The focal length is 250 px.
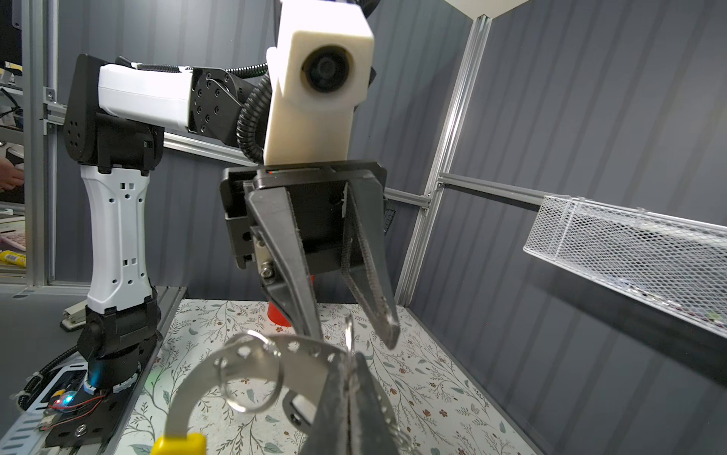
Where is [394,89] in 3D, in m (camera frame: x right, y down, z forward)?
(0.140, -0.388, 0.795)

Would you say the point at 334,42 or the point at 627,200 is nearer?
the point at 334,42

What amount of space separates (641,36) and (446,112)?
1.488 feet

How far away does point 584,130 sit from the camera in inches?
21.09

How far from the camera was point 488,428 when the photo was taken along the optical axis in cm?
52.8

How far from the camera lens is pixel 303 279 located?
11.2 centimetres

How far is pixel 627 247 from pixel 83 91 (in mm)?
786

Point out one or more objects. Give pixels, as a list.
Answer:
- white insert (303,406)
- larger split ring (251,374)

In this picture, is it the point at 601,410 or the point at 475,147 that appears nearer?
the point at 601,410

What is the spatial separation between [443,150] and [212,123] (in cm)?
79.8

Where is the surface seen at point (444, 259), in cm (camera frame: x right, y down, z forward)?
(31.6, 11.8, 85.1)

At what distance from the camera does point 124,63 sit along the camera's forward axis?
0.325 m

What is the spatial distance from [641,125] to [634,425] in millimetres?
481

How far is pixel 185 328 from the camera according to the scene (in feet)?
1.915

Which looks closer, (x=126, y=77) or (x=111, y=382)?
(x=126, y=77)

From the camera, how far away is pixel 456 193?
84.0 cm

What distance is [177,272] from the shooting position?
0.715 m

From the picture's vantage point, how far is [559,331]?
1.743 feet
